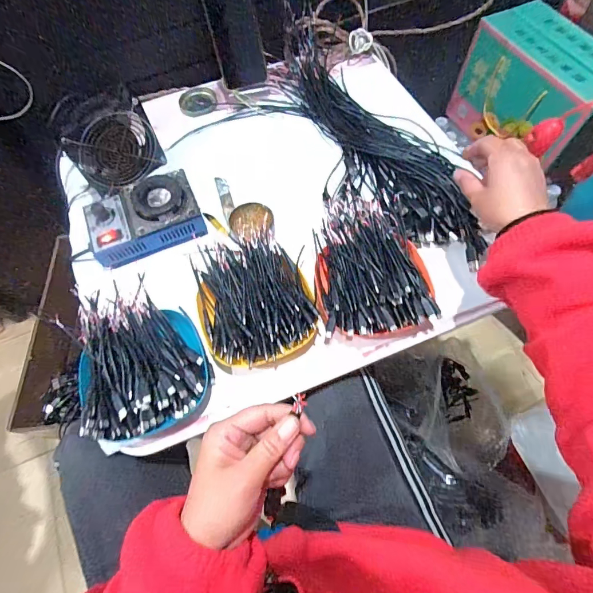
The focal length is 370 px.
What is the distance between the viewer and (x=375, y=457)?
442 mm

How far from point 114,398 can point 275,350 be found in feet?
0.58

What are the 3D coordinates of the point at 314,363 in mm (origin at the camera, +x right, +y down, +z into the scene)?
(22, 81, 442)

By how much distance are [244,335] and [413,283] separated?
20.9cm

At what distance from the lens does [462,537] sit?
0.64 metres

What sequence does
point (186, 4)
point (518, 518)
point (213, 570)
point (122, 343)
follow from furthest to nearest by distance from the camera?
1. point (518, 518)
2. point (186, 4)
3. point (122, 343)
4. point (213, 570)

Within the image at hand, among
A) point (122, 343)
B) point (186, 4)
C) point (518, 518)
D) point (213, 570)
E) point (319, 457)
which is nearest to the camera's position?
point (213, 570)

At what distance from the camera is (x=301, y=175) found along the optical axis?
0.57 metres

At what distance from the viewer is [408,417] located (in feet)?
2.24

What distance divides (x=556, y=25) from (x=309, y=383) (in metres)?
0.89

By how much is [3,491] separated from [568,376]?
1366 millimetres

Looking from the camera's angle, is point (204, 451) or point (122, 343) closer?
point (204, 451)

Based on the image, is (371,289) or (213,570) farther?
(371,289)

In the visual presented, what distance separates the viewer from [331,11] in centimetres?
64.2

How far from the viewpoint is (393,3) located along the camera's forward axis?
72.5cm

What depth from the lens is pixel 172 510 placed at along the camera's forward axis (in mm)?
286

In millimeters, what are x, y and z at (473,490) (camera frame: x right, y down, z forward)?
(319, 350, 660)

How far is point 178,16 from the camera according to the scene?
553 millimetres

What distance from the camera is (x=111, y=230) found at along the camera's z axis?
48.9 cm

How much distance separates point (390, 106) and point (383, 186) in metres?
0.19

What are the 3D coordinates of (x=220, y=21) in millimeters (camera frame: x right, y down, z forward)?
(-121, -440, 584)

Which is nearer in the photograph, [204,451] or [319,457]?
[204,451]

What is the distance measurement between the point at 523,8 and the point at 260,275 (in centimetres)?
84.6
